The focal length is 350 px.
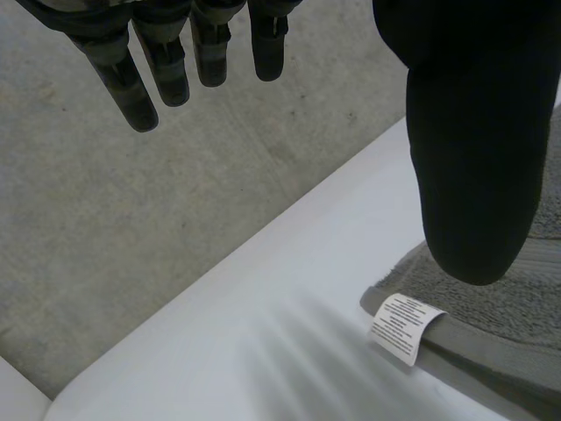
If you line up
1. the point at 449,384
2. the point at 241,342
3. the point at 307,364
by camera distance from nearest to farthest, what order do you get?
the point at 449,384, the point at 307,364, the point at 241,342

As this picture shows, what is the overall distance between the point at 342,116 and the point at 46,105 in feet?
1.786

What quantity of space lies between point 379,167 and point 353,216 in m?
0.144

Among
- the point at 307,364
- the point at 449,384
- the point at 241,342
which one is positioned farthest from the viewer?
the point at 241,342

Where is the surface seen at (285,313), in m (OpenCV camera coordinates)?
(0.005, 0.113, 0.390)

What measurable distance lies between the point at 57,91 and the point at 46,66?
0.041 metres

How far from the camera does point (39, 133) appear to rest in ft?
1.818

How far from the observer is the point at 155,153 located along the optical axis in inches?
24.29

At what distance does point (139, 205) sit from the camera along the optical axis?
61.5 centimetres

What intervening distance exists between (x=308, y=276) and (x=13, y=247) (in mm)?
490

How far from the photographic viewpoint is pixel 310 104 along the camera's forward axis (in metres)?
0.710

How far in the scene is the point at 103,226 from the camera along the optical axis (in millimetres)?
598

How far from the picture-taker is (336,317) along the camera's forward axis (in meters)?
0.328

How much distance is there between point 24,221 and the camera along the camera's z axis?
0.558 m

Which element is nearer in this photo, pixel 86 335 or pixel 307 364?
pixel 307 364

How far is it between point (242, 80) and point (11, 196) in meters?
0.439

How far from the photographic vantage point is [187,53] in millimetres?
620

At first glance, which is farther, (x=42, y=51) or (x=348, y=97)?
(x=348, y=97)

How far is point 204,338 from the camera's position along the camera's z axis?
1.486 ft

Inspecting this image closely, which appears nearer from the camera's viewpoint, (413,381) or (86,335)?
(413,381)

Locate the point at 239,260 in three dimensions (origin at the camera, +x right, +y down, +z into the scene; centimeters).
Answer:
(-7.4, 8.4, 61.2)

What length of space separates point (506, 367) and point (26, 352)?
0.691 m

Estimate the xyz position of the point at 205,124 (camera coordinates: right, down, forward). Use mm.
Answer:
(-142, -166, 643)
